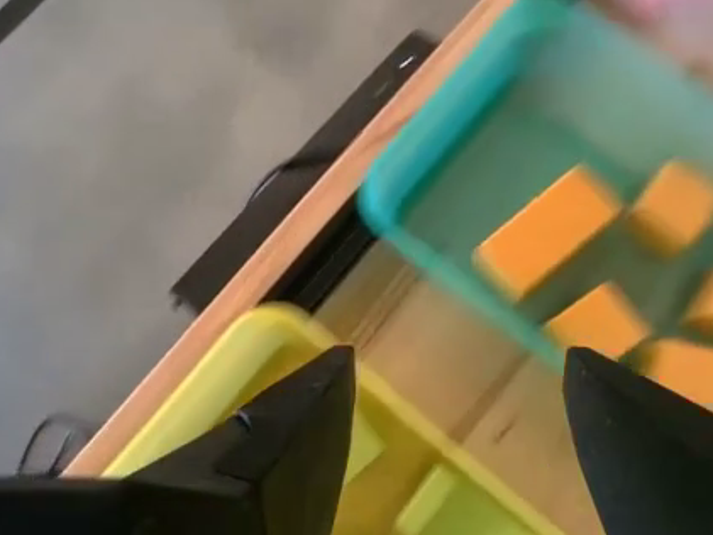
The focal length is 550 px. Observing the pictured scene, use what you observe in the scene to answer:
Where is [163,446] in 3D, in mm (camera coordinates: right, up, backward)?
(-78, -73, -231)

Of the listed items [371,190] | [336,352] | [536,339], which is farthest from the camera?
[536,339]

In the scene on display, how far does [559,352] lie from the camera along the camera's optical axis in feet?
0.761

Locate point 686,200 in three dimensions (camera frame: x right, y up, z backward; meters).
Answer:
(0.147, 0.030, -0.229)

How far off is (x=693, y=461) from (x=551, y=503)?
0.651 feet

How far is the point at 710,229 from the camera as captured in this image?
25.1cm

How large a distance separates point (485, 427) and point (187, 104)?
4.032 ft

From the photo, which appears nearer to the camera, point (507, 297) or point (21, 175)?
point (507, 297)

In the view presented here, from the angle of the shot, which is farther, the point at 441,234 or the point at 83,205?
the point at 83,205

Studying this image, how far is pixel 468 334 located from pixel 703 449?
0.199 meters

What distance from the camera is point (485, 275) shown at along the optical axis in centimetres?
26.4

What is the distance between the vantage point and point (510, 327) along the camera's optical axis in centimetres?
25.5

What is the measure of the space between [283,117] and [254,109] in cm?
7.1

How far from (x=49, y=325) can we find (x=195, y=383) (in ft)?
3.802

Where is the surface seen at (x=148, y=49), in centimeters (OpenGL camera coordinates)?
(-48.4, 51.1, -135.6)

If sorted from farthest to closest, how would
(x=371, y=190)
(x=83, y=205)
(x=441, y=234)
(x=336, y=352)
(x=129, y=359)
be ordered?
(x=83, y=205), (x=129, y=359), (x=441, y=234), (x=371, y=190), (x=336, y=352)

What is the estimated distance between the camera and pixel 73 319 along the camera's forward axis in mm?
1216

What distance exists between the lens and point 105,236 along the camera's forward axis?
125.3 centimetres

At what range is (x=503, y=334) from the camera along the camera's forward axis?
25.7cm

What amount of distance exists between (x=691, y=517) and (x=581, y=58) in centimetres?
22.8

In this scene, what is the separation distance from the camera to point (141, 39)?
1366 millimetres

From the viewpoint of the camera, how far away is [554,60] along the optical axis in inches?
10.07
